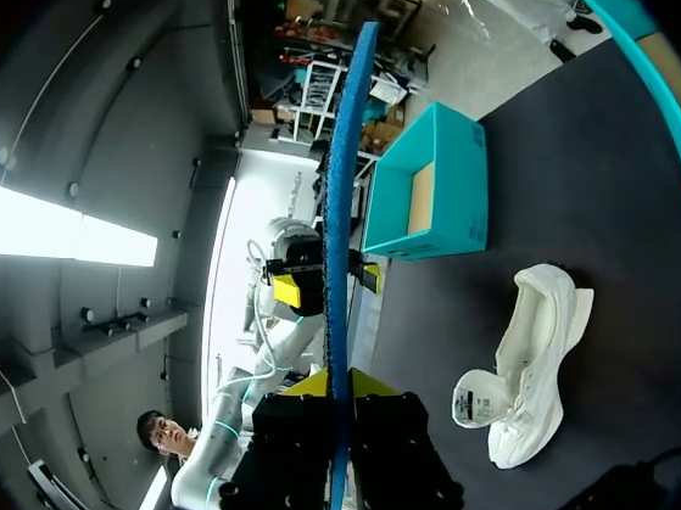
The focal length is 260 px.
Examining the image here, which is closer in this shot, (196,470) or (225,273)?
(196,470)

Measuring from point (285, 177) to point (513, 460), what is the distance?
16.799ft

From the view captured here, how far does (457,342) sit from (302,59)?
3336 mm

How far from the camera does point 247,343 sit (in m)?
1.450

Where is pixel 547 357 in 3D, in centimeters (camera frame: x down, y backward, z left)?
(10.4, -19.0, -22.2)

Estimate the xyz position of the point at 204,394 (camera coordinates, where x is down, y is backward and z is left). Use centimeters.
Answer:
(284.5, -418.3, 286.1)

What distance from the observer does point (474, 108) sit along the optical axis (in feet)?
5.306

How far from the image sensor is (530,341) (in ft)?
0.879

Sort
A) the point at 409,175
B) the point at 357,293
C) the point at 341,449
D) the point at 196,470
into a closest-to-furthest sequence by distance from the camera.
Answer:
the point at 341,449 → the point at 196,470 → the point at 409,175 → the point at 357,293

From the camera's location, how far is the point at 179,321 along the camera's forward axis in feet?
12.906

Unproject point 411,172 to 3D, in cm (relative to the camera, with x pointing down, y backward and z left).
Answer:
(-27.7, -79.6, -23.2)

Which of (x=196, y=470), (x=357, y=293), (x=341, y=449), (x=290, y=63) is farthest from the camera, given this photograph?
(x=290, y=63)

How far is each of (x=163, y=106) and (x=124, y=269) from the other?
2.363 m

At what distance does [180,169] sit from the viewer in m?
3.782

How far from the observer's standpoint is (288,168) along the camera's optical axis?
482.3 cm

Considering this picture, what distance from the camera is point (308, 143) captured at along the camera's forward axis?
15.545ft

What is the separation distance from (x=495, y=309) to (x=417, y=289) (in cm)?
30.3

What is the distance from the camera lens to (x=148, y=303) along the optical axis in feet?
10.303

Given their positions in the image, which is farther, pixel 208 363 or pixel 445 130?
pixel 208 363

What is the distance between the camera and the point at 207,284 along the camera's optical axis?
14.464ft

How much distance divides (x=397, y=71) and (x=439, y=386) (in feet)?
10.850

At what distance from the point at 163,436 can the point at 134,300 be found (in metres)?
3.386

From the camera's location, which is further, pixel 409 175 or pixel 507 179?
pixel 409 175
